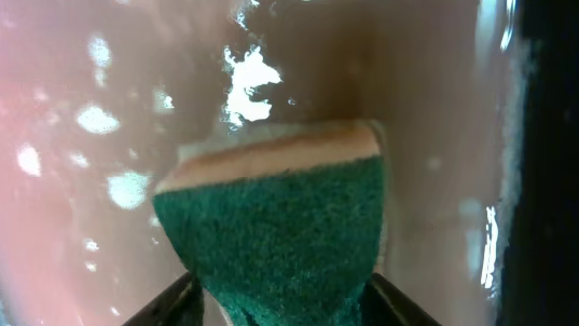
So how far away from us is pixel (343, 252) in this picture?
Answer:
About 8.3 cm from the camera.
What's the camera's distance to pixel (361, 39)?
Answer:
Looks like 8.6 cm.
How far is pixel (344, 258) from where the picture was taken?
Answer:
Maybe 8.4 cm.
Could you tell me how far apart pixel (68, 16) and pixel (487, 15) really are?
Answer:
They're about 10.3 cm apart.
Say how far pixel (361, 39) is from pixel (495, 163).
Answer:
Around 4.9 cm, point to point.
Camera distance of pixel (487, 15)?
Answer:
That's 8.2 cm.
Find the difference in distance from the camera, pixel (432, 312) versus pixel (68, 16).
Answer:
2.5 cm more distance.
